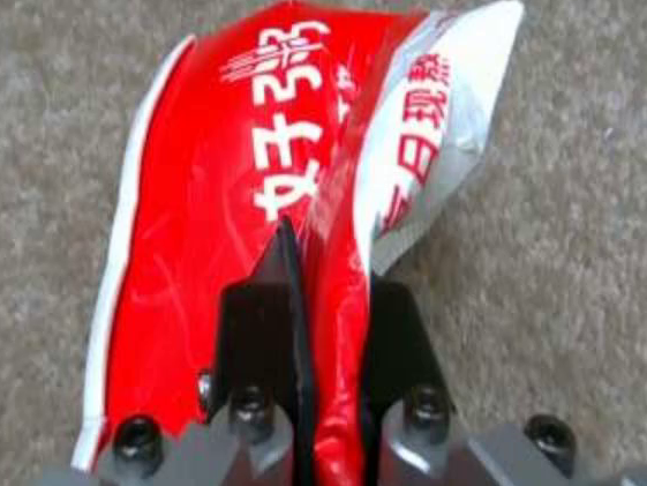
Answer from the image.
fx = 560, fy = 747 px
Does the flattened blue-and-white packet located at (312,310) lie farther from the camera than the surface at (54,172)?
not in this picture

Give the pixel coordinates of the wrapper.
(287,206)

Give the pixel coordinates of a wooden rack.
wooden rack not visible

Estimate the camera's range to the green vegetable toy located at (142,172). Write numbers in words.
not in view

